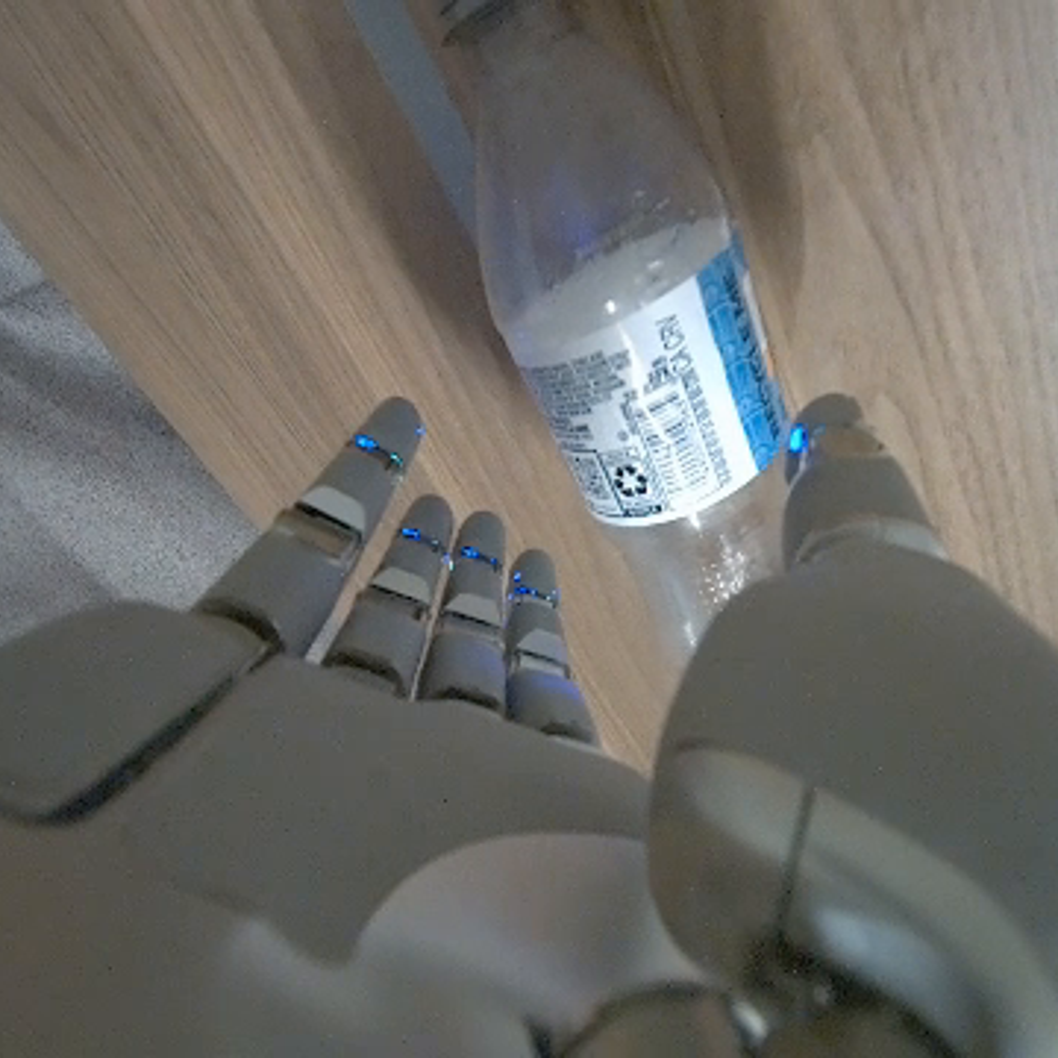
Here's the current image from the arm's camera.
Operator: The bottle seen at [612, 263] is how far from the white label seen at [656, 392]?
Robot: 2.8cm
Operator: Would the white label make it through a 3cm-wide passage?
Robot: no
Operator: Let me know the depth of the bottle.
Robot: 14.4cm
